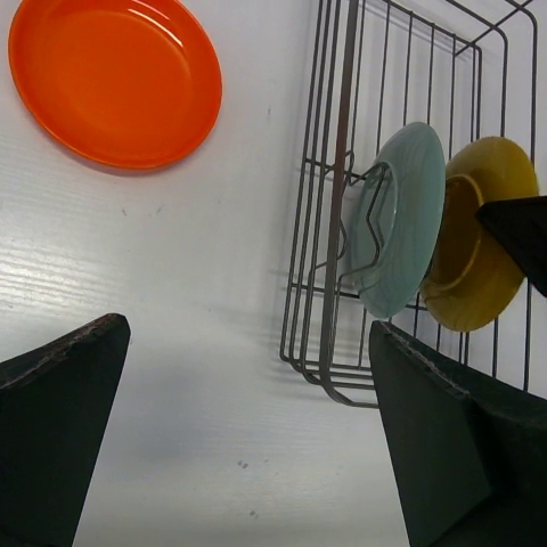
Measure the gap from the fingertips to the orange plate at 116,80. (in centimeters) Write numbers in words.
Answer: Twenty-seven centimetres.
